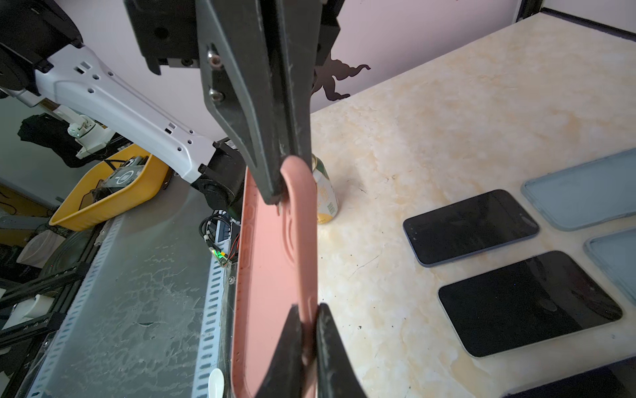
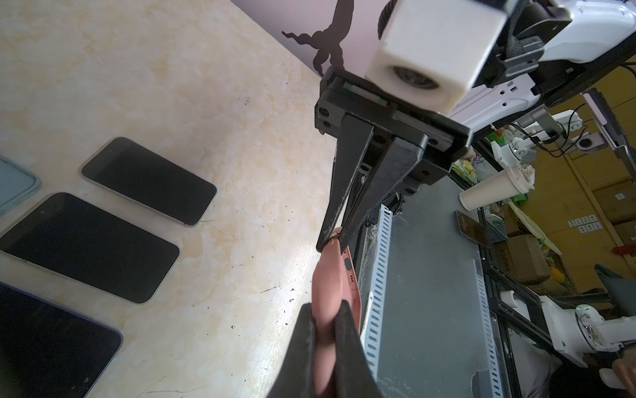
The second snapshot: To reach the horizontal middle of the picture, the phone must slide right.
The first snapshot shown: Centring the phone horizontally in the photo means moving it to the left.
